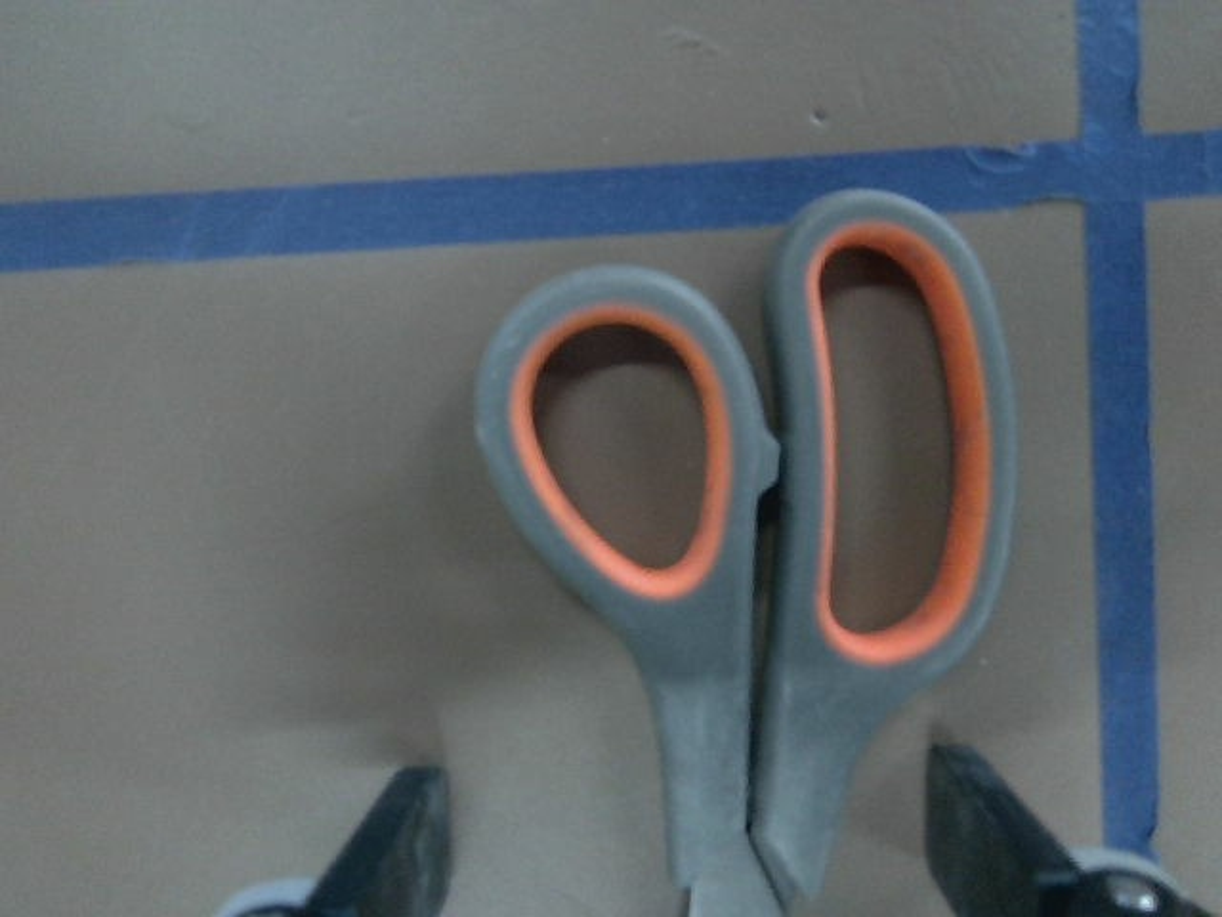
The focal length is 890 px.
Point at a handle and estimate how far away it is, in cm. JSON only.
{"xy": [837, 679], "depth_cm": 13.2}
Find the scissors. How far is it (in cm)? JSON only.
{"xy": [760, 749], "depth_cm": 13.4}
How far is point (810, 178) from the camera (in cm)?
13.6
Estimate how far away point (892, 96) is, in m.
0.135
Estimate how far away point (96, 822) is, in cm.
13.9
